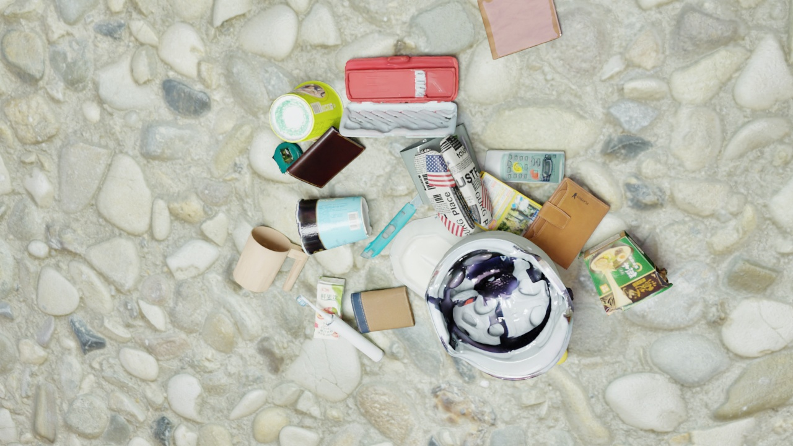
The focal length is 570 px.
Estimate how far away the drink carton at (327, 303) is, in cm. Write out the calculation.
Opposite edges: (331, 277), (325, 339)
True span ≈ 12.5 cm
Span in the image = √((331 - 325)² + (339 - 277)²) = 62 px
Distance from the camera = focal length · true span / span in the image = 570 · 12.5 / 62 = 114.9 cm
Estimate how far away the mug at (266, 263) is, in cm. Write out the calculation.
Opposite edges: (280, 232), (251, 291)
True span ≈ 13.1 cm
Span in the image = √((280 - 251)² + (291 - 232)²) = 66 px
Distance from the camera = focal length · true span / span in the image = 570 · 13.1 / 66 = 113.1 cm
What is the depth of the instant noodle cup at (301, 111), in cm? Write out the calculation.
Opposite edges: (269, 111), (343, 111)
True span ≈ 12.9 cm
Span in the image = 343 - 269 = 74 px
Distance from the camera = focal length · true span / span in the image = 570 · 12.9 / 74 = 99.4 cm
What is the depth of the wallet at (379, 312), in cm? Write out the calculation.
Opposite edges: (353, 313), (410, 305)
True span ≈ 11.4 cm
Span in the image = √((410 - 353)² + (313 - 305)²) = 58 px
Distance from the camera = focal length · true span / span in the image = 570 · 11.4 / 58 = 112.0 cm
